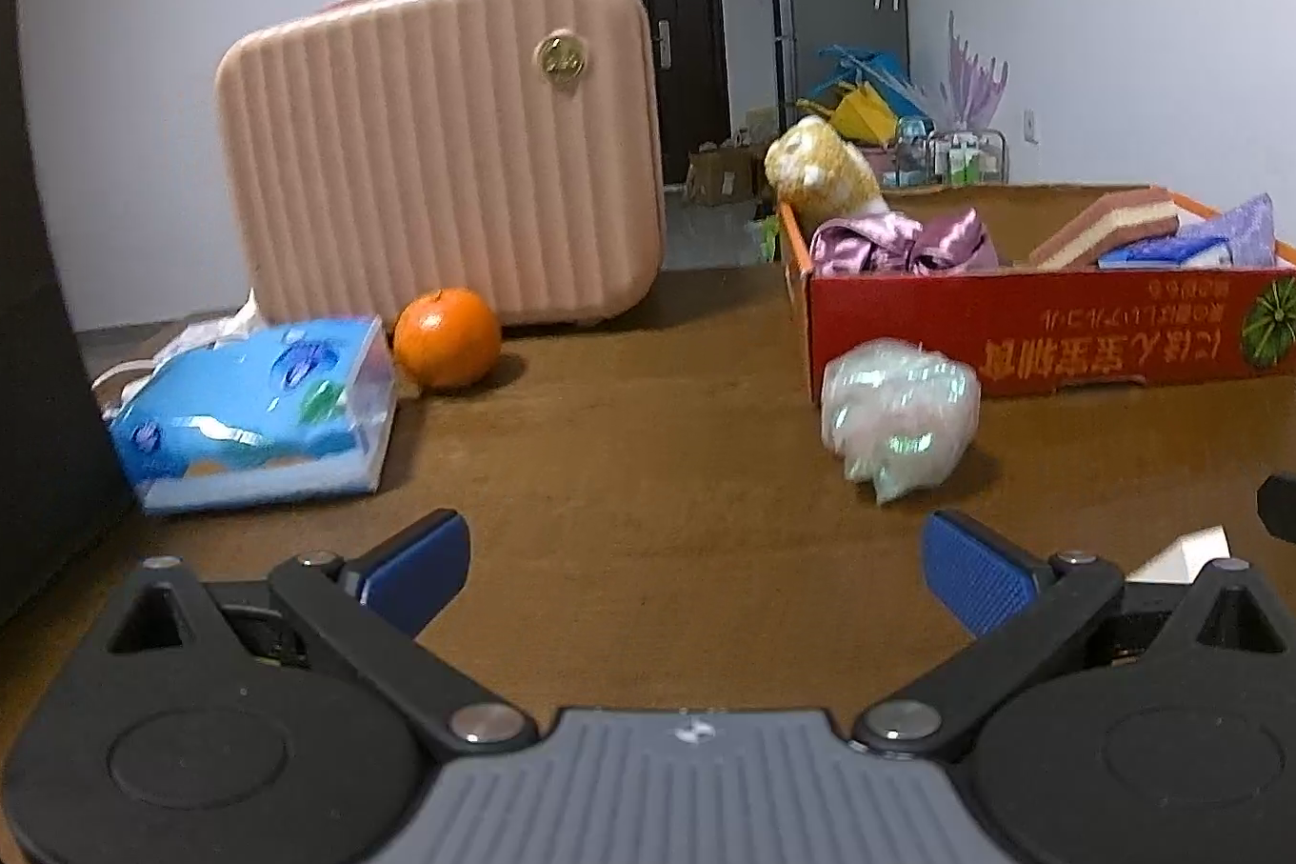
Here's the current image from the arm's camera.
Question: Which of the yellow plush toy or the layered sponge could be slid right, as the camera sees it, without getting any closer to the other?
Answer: The layered sponge.

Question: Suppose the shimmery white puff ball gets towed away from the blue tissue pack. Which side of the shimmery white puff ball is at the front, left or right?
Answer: Right.

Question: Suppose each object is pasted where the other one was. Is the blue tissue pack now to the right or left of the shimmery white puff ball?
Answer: Right.

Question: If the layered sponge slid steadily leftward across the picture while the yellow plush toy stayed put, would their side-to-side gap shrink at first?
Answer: Yes.

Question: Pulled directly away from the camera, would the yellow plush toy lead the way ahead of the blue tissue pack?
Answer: Yes.

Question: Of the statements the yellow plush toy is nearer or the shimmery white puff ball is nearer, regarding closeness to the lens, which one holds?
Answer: The shimmery white puff ball is nearer.

